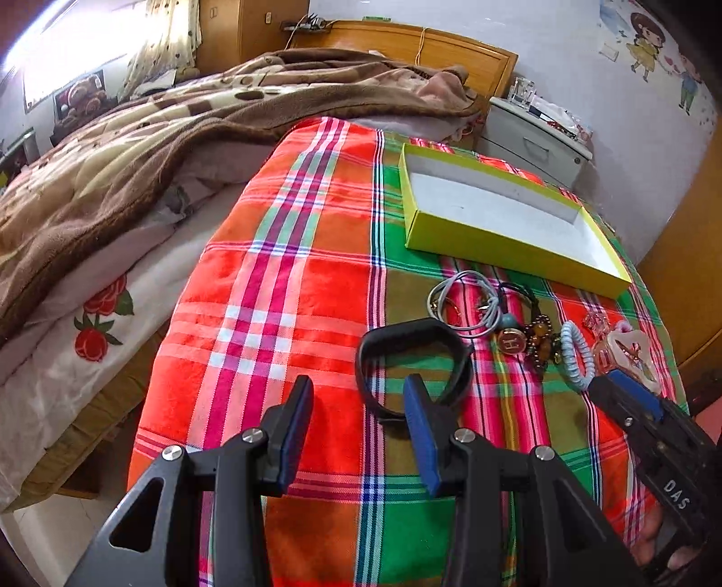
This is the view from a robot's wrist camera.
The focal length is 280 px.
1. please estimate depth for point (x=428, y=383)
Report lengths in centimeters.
14cm
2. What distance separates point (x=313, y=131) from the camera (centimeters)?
33cm
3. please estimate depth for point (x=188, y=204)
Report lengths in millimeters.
332mm
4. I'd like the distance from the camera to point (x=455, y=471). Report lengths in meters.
0.07m
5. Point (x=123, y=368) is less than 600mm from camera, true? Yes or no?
Yes
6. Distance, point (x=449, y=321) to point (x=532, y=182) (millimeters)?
262mm
